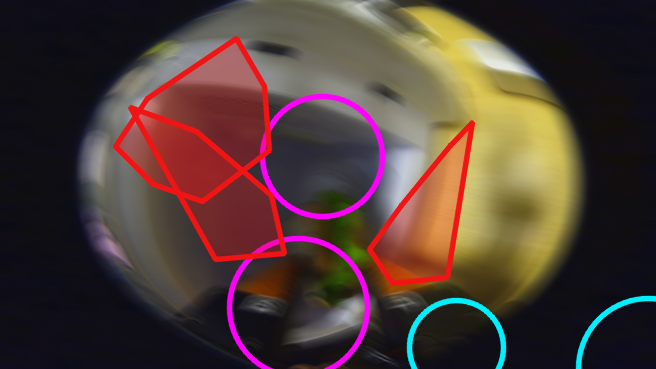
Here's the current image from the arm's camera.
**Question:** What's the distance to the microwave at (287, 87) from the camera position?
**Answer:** approximately 56 mm

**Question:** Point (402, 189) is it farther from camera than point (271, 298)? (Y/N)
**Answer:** Y

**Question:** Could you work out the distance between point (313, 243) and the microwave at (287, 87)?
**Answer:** approximately 107 mm

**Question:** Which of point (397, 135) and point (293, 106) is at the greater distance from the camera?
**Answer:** point (397, 135)

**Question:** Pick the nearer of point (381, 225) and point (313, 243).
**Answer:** point (313, 243)

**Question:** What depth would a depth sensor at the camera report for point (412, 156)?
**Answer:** approximately 121 mm

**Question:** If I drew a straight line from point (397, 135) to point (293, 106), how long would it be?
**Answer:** approximately 67 mm

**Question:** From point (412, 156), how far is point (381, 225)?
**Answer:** approximately 82 mm

